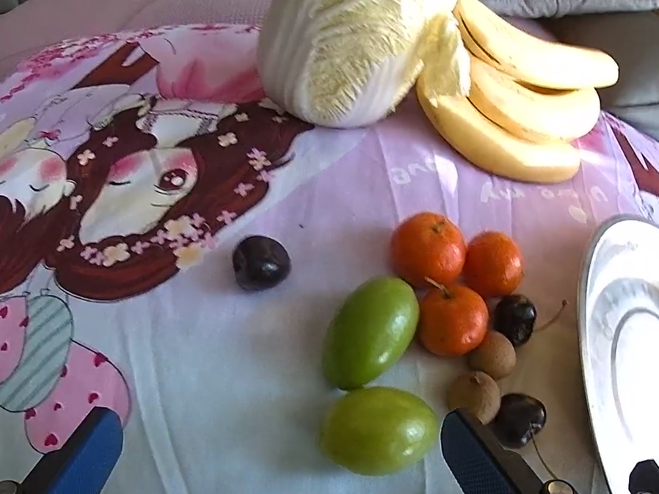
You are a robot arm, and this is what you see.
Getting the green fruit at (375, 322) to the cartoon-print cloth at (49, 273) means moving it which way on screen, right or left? left
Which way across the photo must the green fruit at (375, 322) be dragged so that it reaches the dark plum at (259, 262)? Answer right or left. left
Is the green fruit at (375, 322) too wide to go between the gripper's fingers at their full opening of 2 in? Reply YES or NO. NO
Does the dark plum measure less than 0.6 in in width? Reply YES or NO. NO
